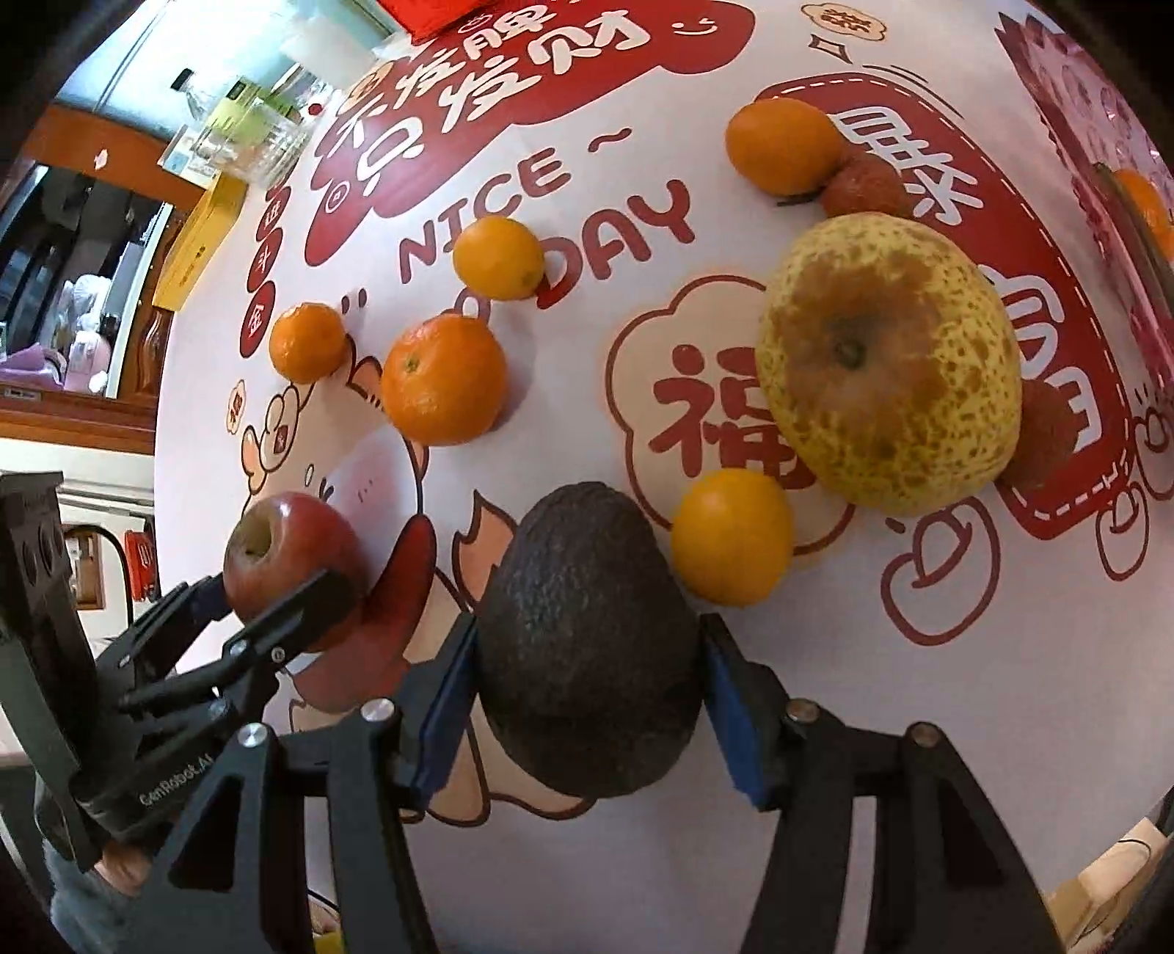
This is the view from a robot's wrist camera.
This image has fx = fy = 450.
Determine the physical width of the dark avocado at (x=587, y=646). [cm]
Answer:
Approximately 5.0 cm
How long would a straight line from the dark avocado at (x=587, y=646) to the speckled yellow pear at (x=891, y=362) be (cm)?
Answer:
Approximately 7.9 cm
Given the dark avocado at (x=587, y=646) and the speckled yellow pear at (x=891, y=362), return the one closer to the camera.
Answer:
The speckled yellow pear
